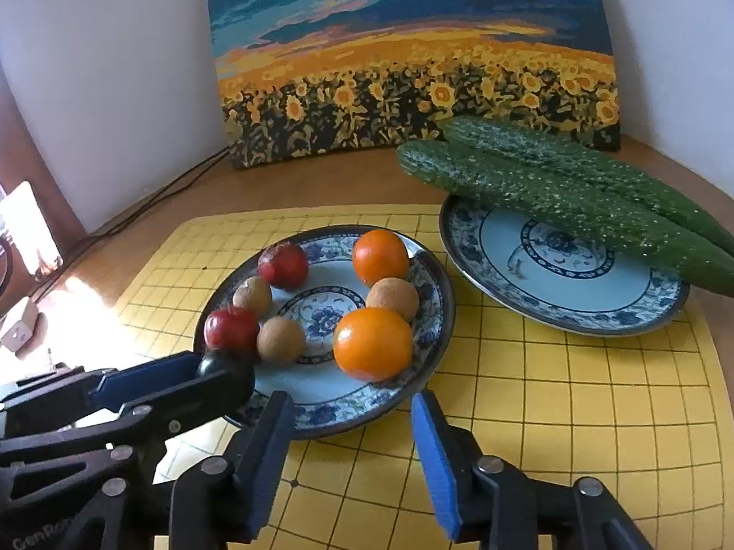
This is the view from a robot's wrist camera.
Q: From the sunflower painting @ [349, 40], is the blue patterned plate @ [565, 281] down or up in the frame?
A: down
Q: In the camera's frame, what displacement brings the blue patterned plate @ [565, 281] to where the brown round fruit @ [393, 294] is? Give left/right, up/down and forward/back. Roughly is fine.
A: left: 103 millimeters, down: 9 millimeters, back: 10 millimeters
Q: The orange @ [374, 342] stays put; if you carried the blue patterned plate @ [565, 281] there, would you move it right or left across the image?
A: left
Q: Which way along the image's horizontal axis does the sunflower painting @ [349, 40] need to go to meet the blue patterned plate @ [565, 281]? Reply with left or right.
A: right
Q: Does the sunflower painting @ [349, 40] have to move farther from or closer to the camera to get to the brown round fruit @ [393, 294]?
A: closer
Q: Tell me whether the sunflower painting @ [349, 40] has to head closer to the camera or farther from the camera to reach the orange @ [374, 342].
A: closer
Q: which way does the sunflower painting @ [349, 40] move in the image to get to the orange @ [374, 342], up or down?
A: down
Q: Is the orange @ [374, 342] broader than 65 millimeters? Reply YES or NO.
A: NO
